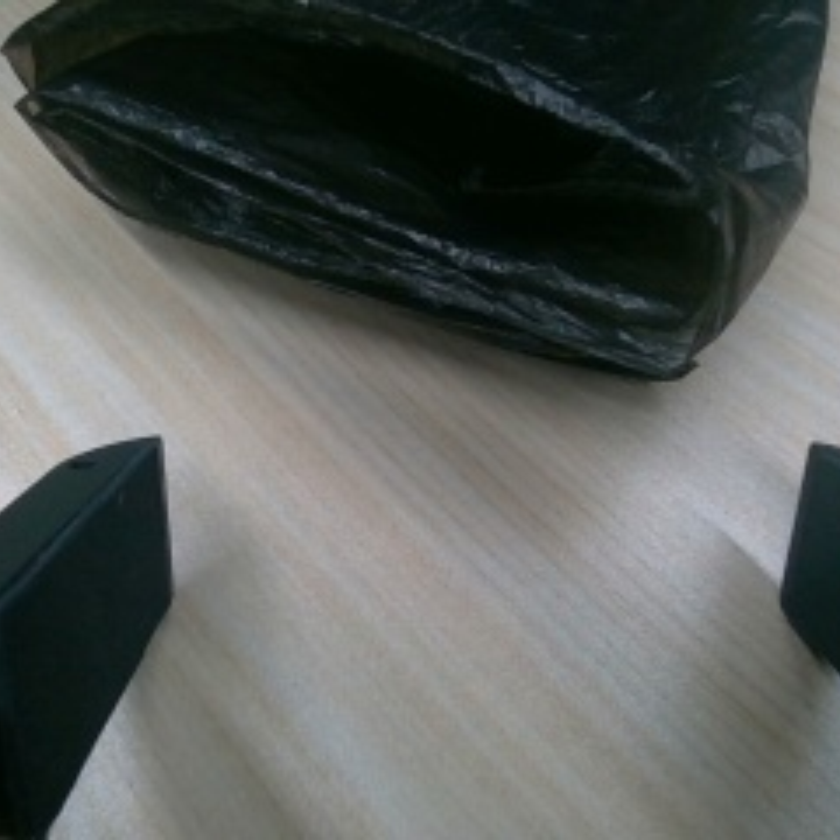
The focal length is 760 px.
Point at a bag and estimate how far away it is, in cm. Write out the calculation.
Location: (432, 159)
Endpoints: (92, 190), (806, 190)
Span in the image = 806 − 92 = 714 px
Real span ≈ 10.7 cm
Distance from the camera = focal length × real span / span in the image = 760 × 10.7 / 714 = 11.4 cm
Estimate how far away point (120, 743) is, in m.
0.096
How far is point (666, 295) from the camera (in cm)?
9.9
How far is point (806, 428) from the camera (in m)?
0.117
